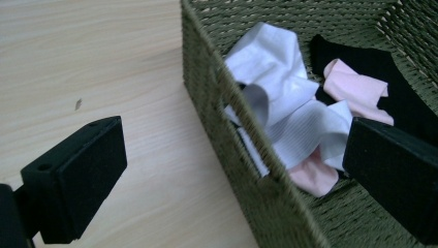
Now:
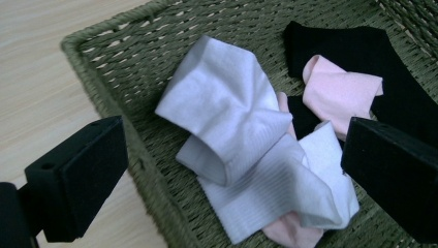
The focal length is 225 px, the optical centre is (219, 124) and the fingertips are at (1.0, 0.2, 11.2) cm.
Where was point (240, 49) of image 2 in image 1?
[286, 31]
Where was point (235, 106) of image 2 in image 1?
[280, 66]
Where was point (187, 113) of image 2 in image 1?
[241, 72]
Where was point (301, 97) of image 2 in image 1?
[322, 86]
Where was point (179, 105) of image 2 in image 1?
[235, 67]
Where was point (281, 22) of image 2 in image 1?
[310, 32]
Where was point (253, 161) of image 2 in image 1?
[288, 111]
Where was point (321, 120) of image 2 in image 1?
[338, 101]
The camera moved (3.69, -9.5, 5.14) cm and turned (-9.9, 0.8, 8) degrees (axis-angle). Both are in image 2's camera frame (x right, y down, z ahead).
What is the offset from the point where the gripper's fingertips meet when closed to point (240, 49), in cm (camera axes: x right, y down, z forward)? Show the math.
Same point in image 1: (286, 31)
Lens distortion: small
Corrected for the turn = (286, 31) rotated by (9.9, -0.8, -8) degrees = (271, -27)
Shift in y = -27 - 49 = -76 px
Pixels from centre = -27 - 124 = -151 px
Depth = (focal length × move down - pixels from centre × move ahead) / shift = (225 × (-9.5) - (-151) × 5.14) / (-76) = (-2137.5 - (-776.14)) / (-76) = -1361.36 / (-76) = 17.9 cm
Right of the camera = (x - centre x) × depth / focal length = (240 - 219) × 17.9 / 225 = 1.7 cm
Down from the camera = (y - centre y) × depth / focal length = (49 - 124) × 17.9 / 225 = -6.0 cm
Offset = (right, down, depth) - fingertips = (1.7, -6.0, 17.9) - (1.0, 0.2, 11.2) = (0.7, -6.2, 6.7) cm
Between the fingers? no
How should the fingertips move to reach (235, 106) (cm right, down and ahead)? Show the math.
Same point in image 1: (280, 66)
Lens distortion: small
Corrected for the turn = (280, 66) rotated by (9.9, -0.8, -8) degrees = (269, 14)
Shift in y = 14 - 106 = -92 px
Pixels from centre = 14 - 124 = -110 px
Depth = (focal length × move down - pixels from centre × move ahead) / shift = (225 × (-9.5) - (-110) × 5.14) / (-92) = (-2137.5 - (-565.4)) / (-92) = -1572.1 / (-92) = 17.1 cm
Right of the camera = (x - centre x) × depth / focal length = (235 - 219) × 17.1 / 225 = 1.2 cm
Down from the camera = (y - centre y) × depth / focal length = (106 - 124) × 17.1 / 225 = -1.4 cm
Offset = (right, down, depth) - fingertips = (1.2, -1.4, 17.1) - (1.0, 0.2, 11.2) = (0.2, -1.6, 5.9) cm
Between the fingers? no
